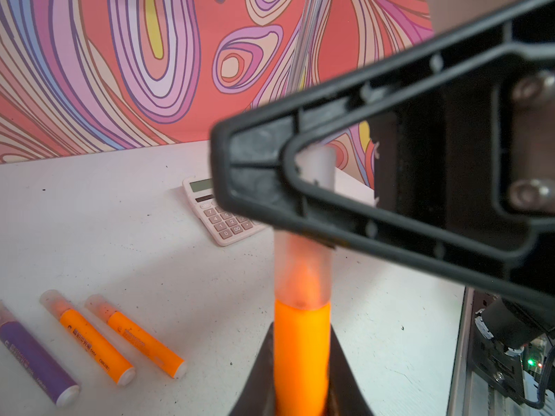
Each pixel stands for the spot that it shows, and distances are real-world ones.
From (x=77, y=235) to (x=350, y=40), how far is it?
78.6cm

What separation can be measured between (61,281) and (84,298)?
37mm

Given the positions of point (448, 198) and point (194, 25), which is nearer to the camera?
point (448, 198)

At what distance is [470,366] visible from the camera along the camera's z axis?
315 millimetres

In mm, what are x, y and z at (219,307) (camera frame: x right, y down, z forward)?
(-74, 120, 313)

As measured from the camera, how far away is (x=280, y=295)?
6.5cm

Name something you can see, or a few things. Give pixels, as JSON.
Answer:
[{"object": "pen cap", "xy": [303, 269]}]

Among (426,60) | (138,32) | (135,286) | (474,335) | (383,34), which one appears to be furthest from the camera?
(383,34)

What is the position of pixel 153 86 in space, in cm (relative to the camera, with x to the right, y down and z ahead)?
(-28.2, -26.3, 56.2)

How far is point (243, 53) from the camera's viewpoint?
2.208 ft

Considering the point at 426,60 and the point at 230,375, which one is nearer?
the point at 426,60

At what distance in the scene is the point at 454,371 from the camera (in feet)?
1.017

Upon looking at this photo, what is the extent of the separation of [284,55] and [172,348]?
2.674ft

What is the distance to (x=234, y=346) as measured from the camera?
0.281m

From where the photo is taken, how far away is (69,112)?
48.7cm

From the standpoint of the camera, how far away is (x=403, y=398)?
0.892 feet

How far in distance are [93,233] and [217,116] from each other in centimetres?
46.3

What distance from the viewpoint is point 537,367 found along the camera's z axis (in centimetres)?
32.2
